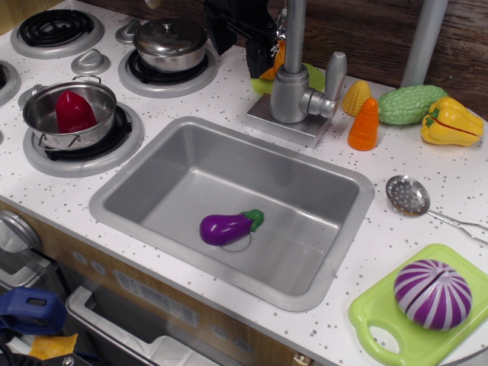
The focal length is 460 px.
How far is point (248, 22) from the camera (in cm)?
42.0
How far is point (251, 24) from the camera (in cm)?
41.9
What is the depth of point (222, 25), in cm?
47.5
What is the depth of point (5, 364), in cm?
26.1
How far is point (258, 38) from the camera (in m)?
0.43
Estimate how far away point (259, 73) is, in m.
0.46
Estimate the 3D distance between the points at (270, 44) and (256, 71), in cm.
3.7
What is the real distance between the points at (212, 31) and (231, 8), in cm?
5.6
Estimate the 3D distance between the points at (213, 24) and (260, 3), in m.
0.06
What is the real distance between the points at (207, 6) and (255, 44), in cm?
7.7
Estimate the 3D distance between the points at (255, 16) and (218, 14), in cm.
5.2
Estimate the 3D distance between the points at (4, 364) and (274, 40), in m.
0.34
